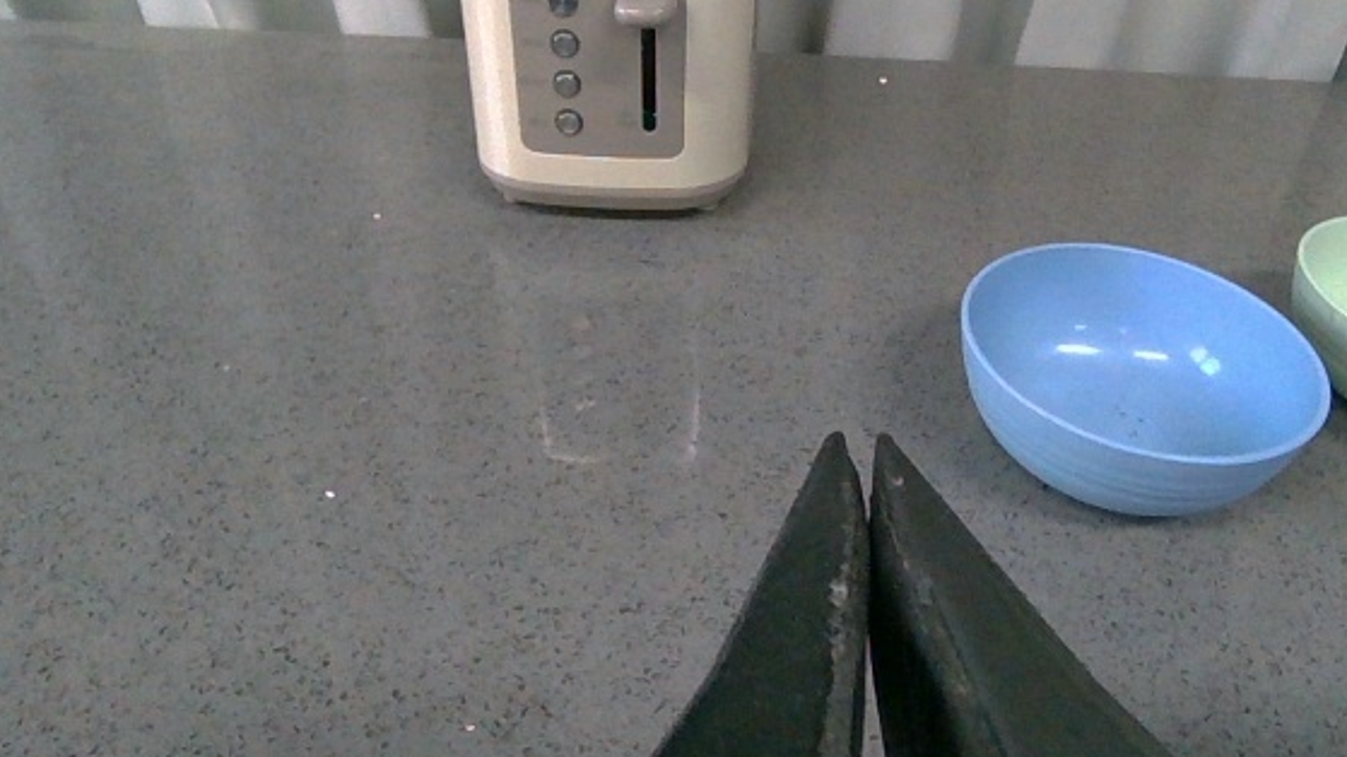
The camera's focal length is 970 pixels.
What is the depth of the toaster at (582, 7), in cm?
46.8
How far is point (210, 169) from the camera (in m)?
0.56
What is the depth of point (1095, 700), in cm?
6.5
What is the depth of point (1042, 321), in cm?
41.5
